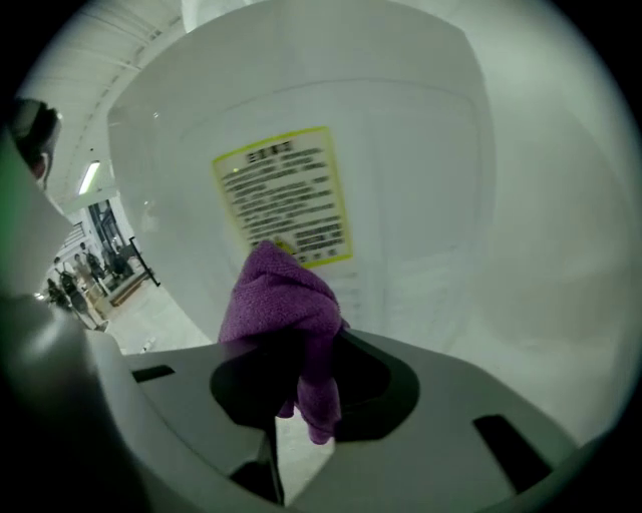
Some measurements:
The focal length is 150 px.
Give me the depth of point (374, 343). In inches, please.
2.9
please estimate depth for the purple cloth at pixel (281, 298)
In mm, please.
91
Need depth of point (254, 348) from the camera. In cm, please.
6.5
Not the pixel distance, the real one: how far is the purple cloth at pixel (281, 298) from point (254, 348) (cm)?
3.4
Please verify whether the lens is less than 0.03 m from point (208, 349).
no
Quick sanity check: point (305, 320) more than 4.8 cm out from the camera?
yes
